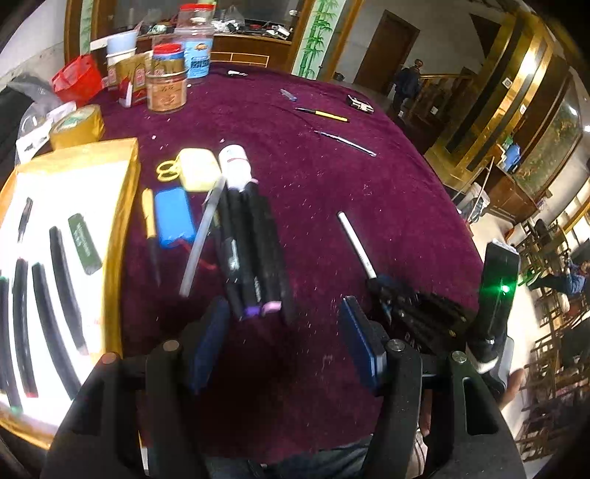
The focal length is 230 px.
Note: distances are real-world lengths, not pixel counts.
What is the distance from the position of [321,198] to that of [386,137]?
36.3cm

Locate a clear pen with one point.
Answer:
(345, 142)

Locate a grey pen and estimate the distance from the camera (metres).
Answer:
(203, 236), 0.197 metres

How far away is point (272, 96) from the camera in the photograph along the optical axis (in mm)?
463

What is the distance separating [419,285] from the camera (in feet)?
0.815

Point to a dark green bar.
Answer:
[85, 249]

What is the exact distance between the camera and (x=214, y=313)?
9.7 centimetres

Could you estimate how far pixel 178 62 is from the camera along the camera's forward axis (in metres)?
0.265

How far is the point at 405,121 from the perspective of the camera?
2527 mm

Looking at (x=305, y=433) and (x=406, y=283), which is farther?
(x=406, y=283)

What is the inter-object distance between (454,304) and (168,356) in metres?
0.247

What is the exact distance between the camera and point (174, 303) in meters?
0.168

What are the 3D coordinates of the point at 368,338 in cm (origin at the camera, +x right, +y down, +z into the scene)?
(3.3, 3.8, 7.9)

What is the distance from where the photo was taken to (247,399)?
141 millimetres

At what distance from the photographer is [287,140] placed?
354mm

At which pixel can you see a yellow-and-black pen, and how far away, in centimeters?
[323,114], 45.6 centimeters

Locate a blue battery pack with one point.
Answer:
(173, 216)

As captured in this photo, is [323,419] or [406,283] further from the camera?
[406,283]

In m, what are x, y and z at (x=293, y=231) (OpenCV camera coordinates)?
(0.010, -0.012, 0.246)

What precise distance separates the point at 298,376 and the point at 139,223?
0.208 meters

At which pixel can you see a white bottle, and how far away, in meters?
(236, 168), 0.241 meters

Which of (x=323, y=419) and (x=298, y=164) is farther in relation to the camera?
(x=298, y=164)

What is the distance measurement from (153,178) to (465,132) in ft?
7.619
